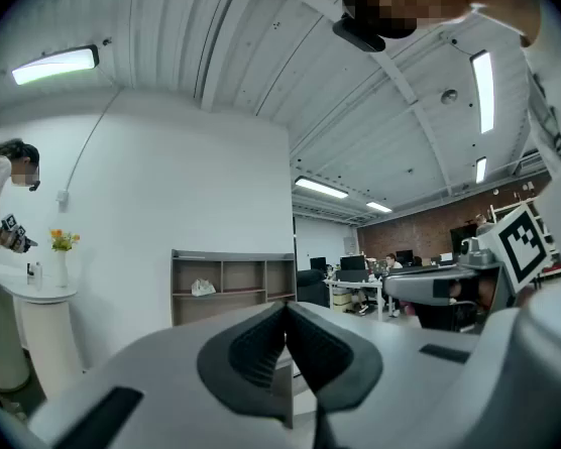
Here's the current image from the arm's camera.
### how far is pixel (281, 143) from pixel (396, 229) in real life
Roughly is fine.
It's about 447 centimeters.

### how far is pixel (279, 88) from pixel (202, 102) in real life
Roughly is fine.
It's about 77 centimeters.

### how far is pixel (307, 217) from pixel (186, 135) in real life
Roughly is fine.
It's about 347 centimeters.

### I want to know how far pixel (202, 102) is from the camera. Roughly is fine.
Estimated at 113 centimeters.

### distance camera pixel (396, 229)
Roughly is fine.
Its depth is about 404 centimeters.

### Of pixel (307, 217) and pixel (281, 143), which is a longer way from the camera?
Pixel (307, 217), by depth.

